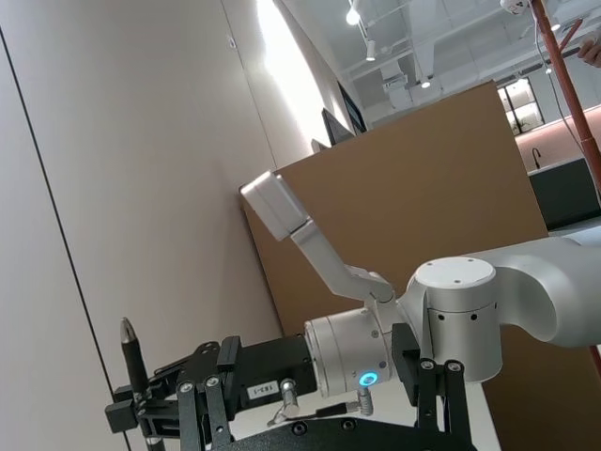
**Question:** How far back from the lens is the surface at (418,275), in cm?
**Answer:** 28.2

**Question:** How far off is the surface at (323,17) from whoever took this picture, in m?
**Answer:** 3.454

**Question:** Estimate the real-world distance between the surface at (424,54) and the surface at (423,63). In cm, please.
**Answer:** 8.3

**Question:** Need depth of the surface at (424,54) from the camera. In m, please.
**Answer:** 3.908

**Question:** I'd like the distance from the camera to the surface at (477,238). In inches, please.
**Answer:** 33.1

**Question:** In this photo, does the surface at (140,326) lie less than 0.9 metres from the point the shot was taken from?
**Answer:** yes

